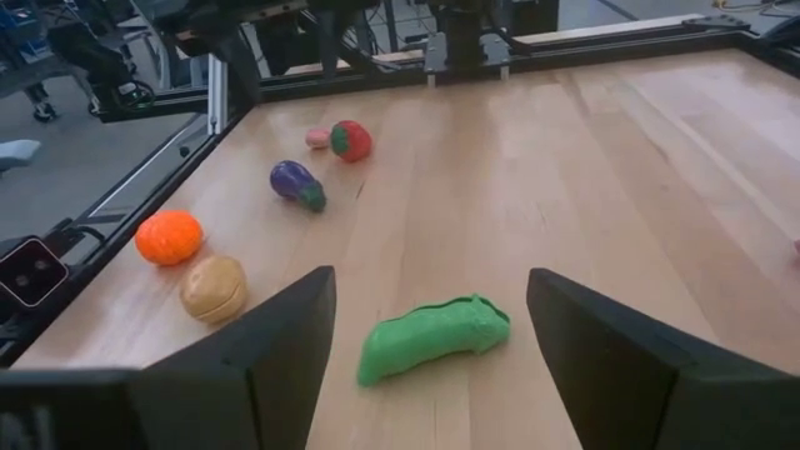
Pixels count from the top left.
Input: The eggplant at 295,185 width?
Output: It's about 3.2 cm across.
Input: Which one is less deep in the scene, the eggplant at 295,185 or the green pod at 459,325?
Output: The green pod is closer.
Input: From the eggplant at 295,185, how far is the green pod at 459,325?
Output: Estimated: 22.9 cm.
